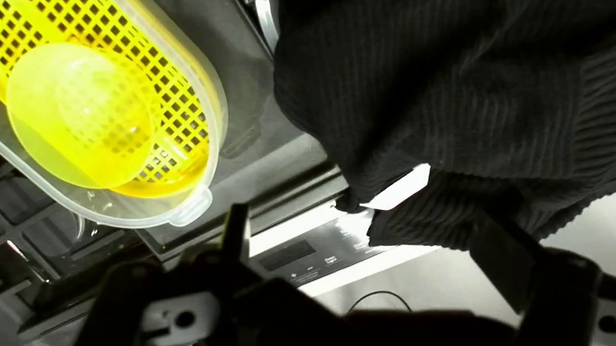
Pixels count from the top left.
[INFO] distance camera to the surface at <571, 81>: 25.1 cm
[INFO] the surface at <611, 124> camera range: 26.6 cm
[INFO] straight-line distance the surface at <611, 124> to the surface at <383, 288>: 106.5 cm
[INFO] the surface at <383, 288> depth from viewpoint: 126.0 cm
[INFO] range the surface at <571, 81> to the surface at <58, 237>: 51.7 cm
[INFO] depth to the surface at <110, 35>: 32.4 cm
[INFO] the surface at <55, 26> depth (from camera): 32.7 cm
[INFO] the surface at <518, 142> to the surface at <55, 26> straight line: 35.6 cm
